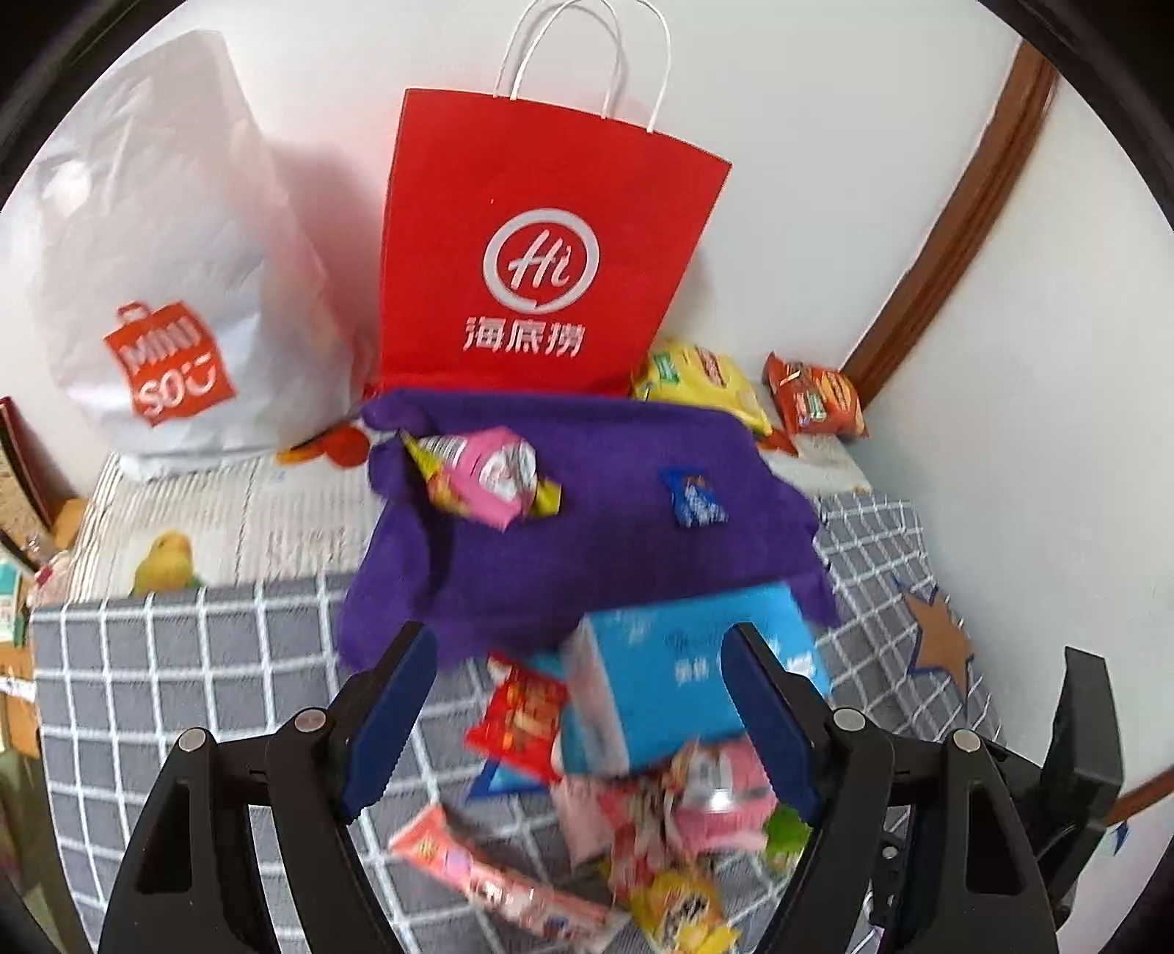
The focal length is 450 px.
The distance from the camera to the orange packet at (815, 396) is 55.1 cm.
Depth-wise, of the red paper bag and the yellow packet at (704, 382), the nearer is the red paper bag.
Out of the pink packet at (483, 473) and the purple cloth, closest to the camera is the pink packet.
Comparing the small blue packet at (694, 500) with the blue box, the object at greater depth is the small blue packet.
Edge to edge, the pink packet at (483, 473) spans 5.5 cm.
